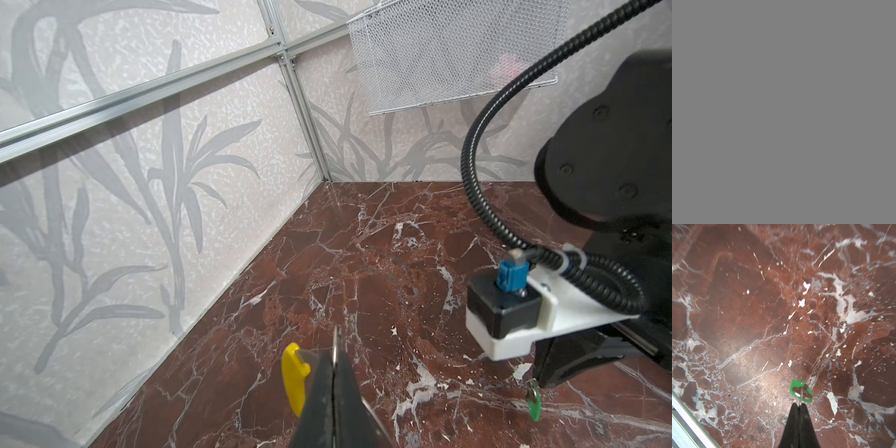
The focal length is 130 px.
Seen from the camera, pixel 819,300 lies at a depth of 17 centimeters.
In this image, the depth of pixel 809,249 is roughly 18 centimeters.
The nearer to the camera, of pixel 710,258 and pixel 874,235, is pixel 874,235.
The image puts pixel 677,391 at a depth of 21 centimeters.
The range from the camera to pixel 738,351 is 19 centimeters.
